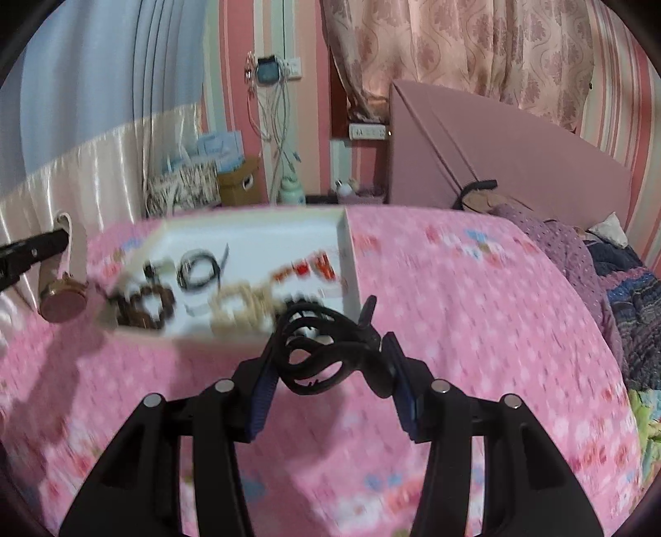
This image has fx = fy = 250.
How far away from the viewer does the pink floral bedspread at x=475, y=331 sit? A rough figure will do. That's 9 inches.
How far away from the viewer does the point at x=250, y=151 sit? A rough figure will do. That's 38 inches.
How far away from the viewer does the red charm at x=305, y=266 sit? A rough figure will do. That's 13 inches.
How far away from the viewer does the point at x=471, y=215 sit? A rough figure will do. That's 18 inches.
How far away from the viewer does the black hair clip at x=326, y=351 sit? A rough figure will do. That's 4 inches.
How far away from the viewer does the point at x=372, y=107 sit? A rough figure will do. That's 34 inches.
